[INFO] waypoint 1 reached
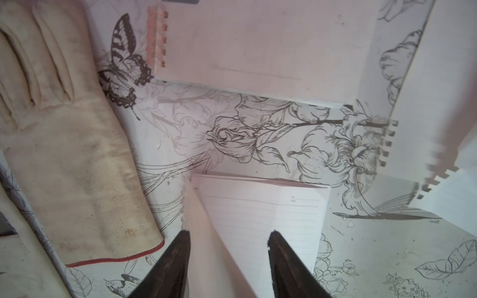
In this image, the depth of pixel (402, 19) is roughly 15 centimeters.
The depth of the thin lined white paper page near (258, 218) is 19 centimeters.
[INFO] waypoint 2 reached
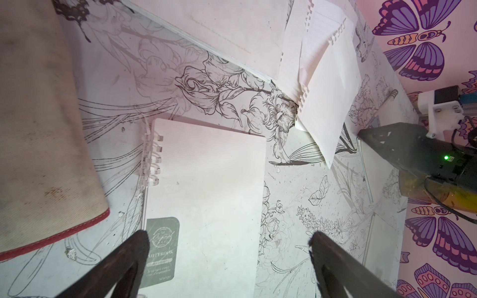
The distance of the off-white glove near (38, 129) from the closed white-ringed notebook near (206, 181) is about 14 centimeters.
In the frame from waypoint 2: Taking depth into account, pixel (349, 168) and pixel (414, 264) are 53 centimeters apart.
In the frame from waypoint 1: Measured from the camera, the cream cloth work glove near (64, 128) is 15 centimeters away.
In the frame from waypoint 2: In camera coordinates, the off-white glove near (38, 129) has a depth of 11 centimeters.
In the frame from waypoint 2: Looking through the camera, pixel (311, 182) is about 30 centimeters away.
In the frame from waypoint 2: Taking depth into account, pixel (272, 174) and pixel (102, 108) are 21 centimeters apart.
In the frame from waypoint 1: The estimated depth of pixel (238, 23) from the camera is 15 centimeters.
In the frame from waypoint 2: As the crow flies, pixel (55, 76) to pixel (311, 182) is 34 centimeters.
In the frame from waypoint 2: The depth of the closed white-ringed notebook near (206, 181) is 19 centimeters.
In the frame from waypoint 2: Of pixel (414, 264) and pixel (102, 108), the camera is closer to pixel (102, 108).
